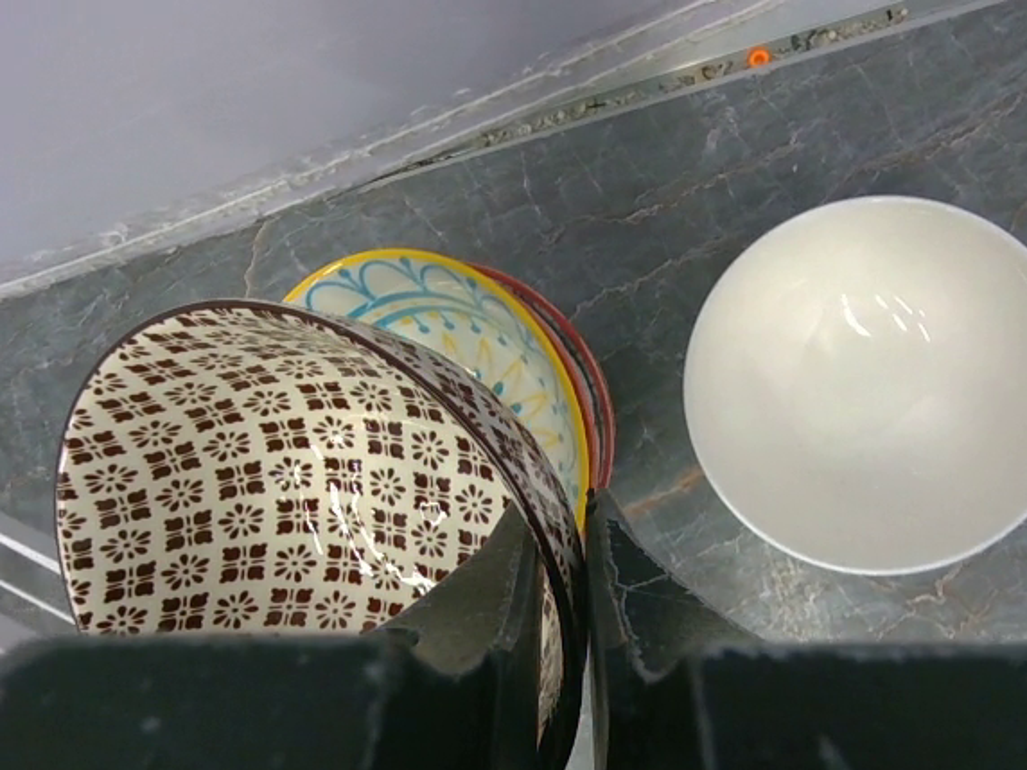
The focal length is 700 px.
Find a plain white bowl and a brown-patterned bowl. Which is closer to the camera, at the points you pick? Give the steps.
Plain white bowl: at (886, 381), depth: about 24.5 cm
Brown-patterned bowl: at (270, 467), depth: about 16.7 cm
Depths: 16.7 < 24.5
Closer: brown-patterned bowl
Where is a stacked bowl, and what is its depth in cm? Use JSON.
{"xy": [471, 332], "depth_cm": 19.1}
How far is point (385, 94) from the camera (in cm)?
26.7
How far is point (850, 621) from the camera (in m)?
0.284
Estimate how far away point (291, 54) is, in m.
0.228
